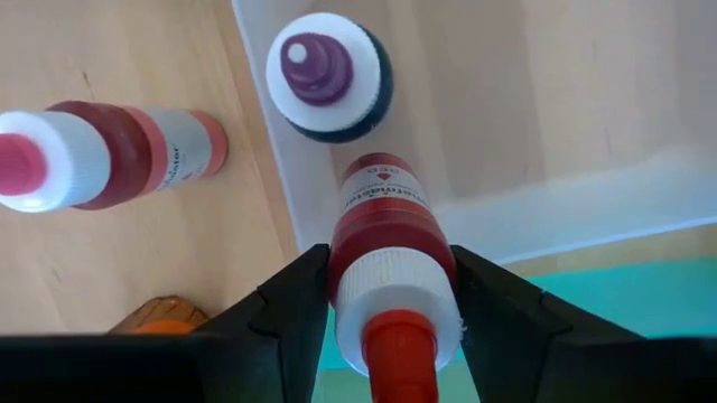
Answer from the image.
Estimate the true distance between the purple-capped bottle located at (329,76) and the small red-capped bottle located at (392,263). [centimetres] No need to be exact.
4
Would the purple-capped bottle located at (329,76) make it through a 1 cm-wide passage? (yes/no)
no
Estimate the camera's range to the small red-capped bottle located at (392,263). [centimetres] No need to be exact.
8
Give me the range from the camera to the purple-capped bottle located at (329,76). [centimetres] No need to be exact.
8
